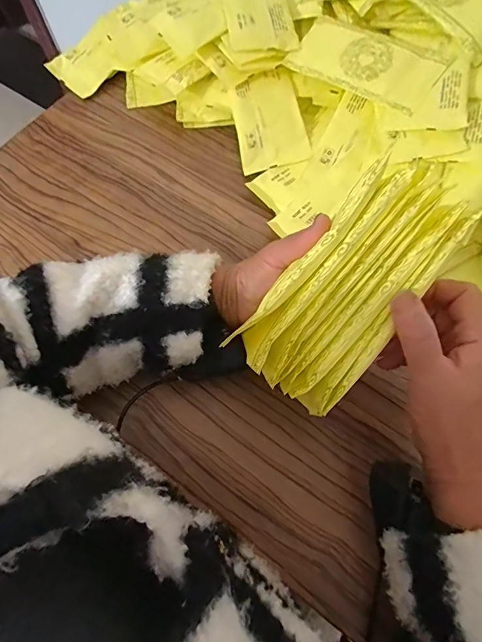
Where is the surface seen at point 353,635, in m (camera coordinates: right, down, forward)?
(0.089, 0.249, 0.307)

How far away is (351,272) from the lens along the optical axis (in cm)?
25.2

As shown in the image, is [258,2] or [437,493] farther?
[258,2]

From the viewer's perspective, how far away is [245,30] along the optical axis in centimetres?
48.5

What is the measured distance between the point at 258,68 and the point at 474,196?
296 mm

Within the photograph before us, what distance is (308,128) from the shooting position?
48.9 cm

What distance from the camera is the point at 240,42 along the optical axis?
48.4 cm

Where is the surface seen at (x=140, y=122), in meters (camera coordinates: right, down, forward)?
(-0.136, -0.269, 0.528)

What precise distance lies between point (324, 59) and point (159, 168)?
240mm

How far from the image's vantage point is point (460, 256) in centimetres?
41.5

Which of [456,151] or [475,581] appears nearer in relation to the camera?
[475,581]

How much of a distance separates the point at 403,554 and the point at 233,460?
16.7 cm

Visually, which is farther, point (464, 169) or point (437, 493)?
point (464, 169)

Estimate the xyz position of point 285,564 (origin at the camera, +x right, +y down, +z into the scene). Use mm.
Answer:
(39, 210, 337)

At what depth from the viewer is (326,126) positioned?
47.3 cm

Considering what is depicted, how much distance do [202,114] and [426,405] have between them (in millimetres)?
455

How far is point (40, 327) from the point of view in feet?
1.028

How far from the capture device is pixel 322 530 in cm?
33.6

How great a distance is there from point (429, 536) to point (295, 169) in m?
0.394

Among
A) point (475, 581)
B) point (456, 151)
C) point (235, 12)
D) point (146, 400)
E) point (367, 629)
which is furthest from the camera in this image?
point (235, 12)

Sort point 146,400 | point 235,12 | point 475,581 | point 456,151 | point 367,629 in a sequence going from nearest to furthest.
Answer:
point 475,581
point 367,629
point 146,400
point 456,151
point 235,12

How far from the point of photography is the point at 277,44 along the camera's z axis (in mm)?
487

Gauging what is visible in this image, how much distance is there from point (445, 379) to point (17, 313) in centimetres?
31.3
